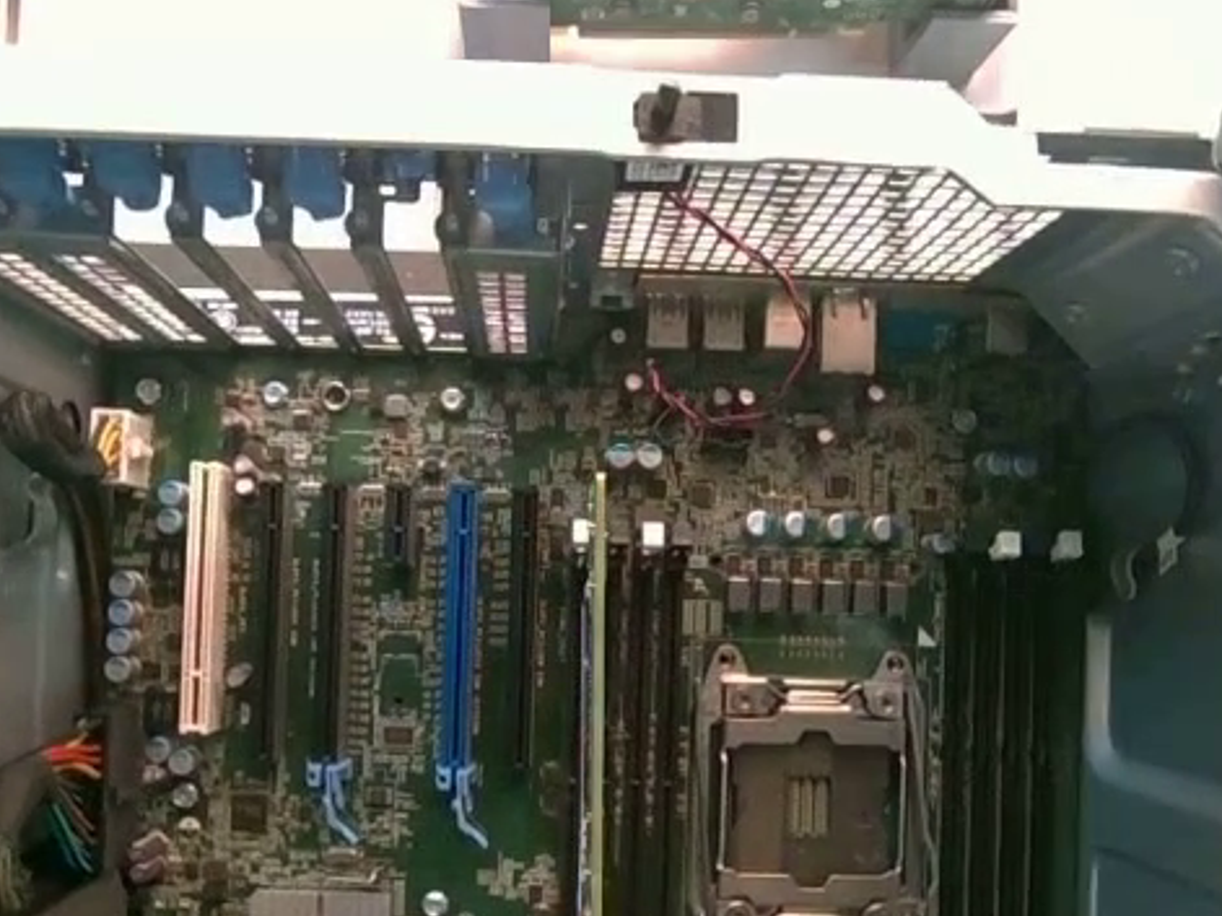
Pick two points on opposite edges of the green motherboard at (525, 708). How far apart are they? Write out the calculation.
True span: about 30.2 cm
Edge pixels: (146, 703), (1065, 717)
Span in pixels = sqrt((1065 - 146)^2 + (717 - 703)^2) = 919 px
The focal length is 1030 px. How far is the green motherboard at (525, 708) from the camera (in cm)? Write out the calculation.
Depth = focal length * true span / span in pixels = 1030 * 30.2 / 919 = 33.8 cm
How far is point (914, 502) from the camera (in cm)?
34.0
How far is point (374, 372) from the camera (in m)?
0.339
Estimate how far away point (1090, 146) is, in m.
0.209
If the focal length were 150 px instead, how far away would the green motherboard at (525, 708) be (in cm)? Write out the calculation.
Depth = focal length * true span / span in pixels = 150 * 30.2 / 919 = 4.9 cm
